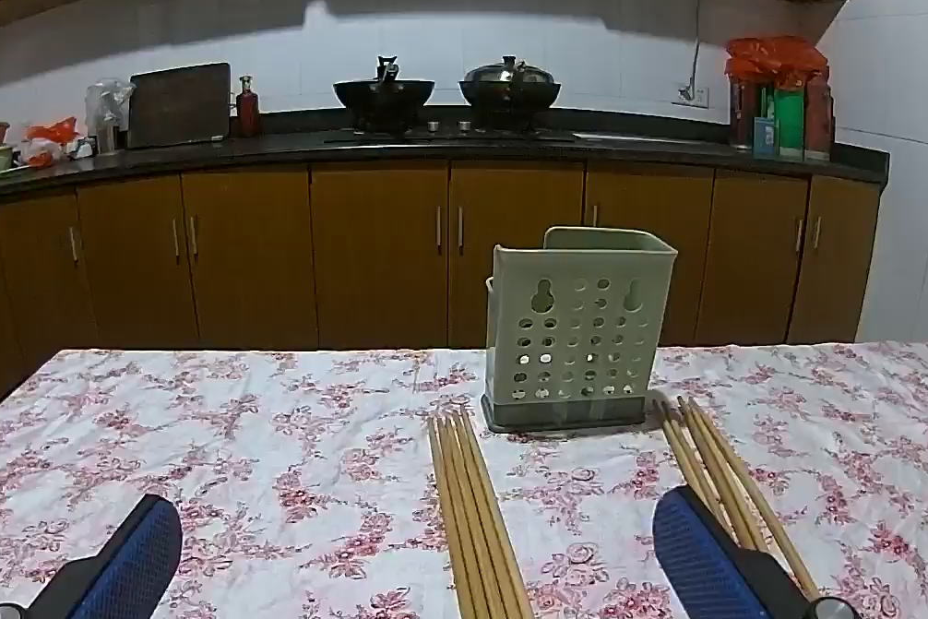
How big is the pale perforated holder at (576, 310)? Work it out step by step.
Real span ≈ 15.8 cm
Edges: (575, 427), (583, 227)
Span in pixels = √((583 − 575)² + (427 − 227)²) = 200 px
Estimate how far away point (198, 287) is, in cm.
161.6
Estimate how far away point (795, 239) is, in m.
1.557
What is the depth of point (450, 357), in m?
0.552
